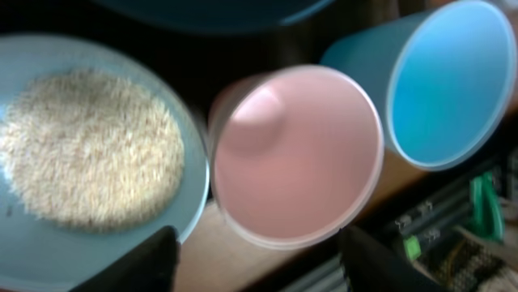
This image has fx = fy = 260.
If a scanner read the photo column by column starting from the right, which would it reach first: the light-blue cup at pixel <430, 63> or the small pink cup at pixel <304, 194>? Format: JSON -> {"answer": "the light-blue cup"}
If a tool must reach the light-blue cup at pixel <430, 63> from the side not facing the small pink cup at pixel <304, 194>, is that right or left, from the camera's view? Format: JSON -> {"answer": "right"}
